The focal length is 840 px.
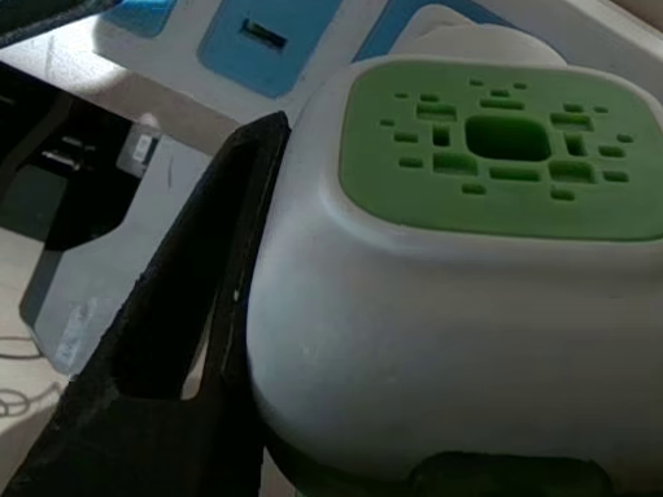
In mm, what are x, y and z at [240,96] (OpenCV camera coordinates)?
(-17, -29, 159)

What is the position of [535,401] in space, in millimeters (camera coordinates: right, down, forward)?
(18, 14, 75)

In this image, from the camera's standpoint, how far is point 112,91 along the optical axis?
0.601 feet

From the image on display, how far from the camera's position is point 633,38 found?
153 mm

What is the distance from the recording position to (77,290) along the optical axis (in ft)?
2.861

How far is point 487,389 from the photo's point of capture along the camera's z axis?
0.244ft

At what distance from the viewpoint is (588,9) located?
150mm

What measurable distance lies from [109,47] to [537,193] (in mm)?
102

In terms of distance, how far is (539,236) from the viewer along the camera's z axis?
7.6 cm

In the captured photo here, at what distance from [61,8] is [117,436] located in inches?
3.28

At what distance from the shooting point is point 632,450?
7.7 cm

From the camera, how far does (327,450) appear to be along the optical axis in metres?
0.080

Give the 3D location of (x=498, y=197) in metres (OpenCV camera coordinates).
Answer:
(0.016, -0.005, 0.080)

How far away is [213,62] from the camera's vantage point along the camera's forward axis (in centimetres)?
15.6
